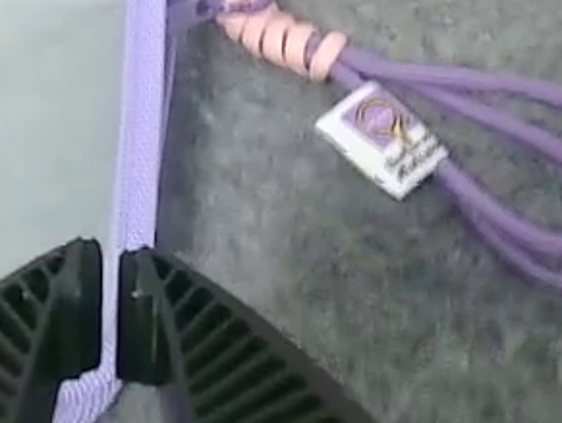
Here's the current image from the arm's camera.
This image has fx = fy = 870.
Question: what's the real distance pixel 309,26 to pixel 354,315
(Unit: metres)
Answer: About 0.083 m

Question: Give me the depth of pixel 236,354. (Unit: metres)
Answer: About 0.107 m

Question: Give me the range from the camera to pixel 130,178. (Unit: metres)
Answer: About 0.210 m

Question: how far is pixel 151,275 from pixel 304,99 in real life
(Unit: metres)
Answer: About 0.136 m

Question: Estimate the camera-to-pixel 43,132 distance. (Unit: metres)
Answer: About 0.242 m

